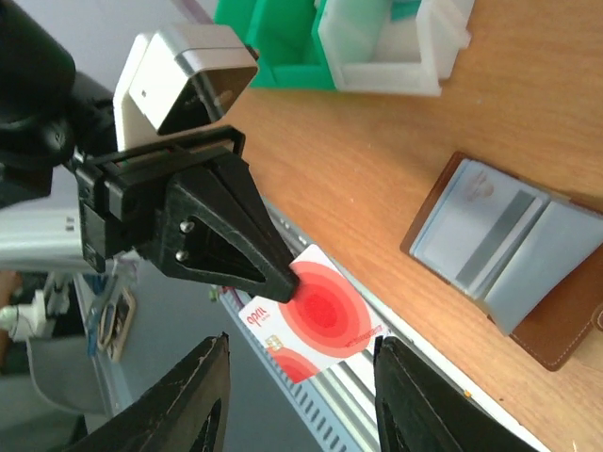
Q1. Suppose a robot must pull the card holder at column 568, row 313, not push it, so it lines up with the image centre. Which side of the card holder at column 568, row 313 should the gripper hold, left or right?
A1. left

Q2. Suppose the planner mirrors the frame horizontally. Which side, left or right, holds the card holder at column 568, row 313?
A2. left

